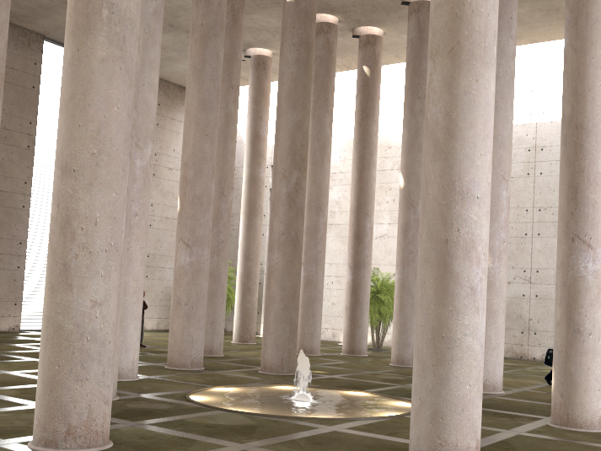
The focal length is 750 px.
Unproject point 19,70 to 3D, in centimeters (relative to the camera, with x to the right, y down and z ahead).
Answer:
(-966, -534, 2633)

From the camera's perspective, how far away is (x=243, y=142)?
33.7 metres

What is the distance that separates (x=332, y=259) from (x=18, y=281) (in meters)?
11.8

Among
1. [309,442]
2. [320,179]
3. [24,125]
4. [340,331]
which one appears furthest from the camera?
[340,331]

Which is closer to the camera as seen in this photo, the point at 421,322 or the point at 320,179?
the point at 421,322

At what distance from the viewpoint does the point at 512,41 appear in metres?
15.8

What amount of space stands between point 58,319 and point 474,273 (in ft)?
14.8

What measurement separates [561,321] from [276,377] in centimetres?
680

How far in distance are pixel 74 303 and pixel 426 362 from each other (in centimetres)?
386

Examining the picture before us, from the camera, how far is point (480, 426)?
27.0 feet

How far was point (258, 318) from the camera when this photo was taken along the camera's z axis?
1264 inches

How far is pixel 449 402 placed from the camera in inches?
317

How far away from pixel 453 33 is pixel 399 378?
409 inches

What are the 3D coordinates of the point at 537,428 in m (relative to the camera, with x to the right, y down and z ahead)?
(3.51, 3.01, 10.87)

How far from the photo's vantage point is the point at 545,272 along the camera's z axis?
25.1 m

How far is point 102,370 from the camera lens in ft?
26.6

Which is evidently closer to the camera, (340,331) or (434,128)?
(434,128)

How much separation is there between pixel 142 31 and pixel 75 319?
594 cm

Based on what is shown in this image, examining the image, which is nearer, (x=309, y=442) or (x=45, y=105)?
(x=309, y=442)

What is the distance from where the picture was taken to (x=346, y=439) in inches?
366

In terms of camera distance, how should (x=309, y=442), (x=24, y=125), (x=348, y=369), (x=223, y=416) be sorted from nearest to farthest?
(x=309, y=442) < (x=223, y=416) < (x=348, y=369) < (x=24, y=125)

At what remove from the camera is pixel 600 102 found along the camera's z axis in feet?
37.2

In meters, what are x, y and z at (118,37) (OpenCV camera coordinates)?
(-2.00, -2.06, 8.36)
